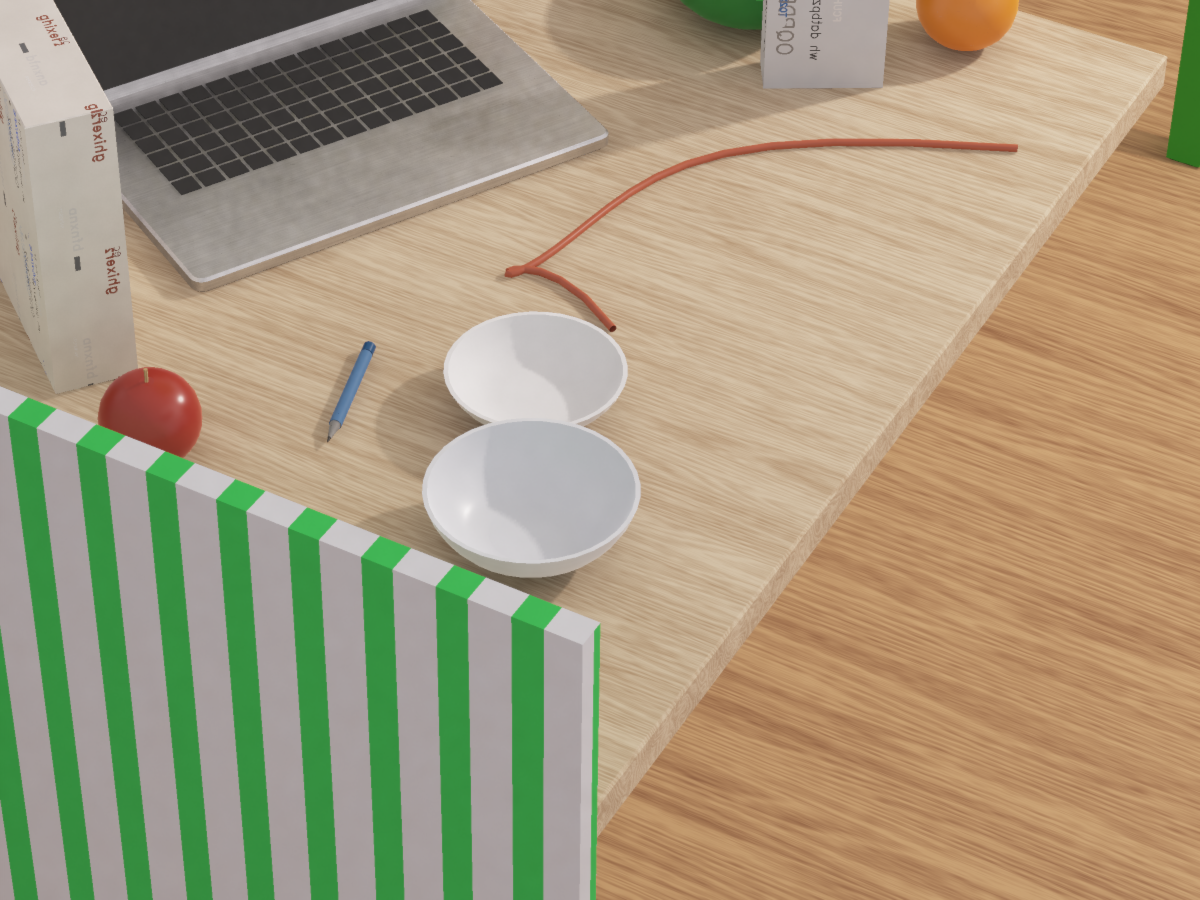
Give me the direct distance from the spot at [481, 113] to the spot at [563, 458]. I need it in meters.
around 0.39 meters

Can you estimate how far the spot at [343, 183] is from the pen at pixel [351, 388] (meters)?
around 0.22 meters

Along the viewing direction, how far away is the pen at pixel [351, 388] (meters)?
around 2.32 meters

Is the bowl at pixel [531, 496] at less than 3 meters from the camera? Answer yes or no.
yes

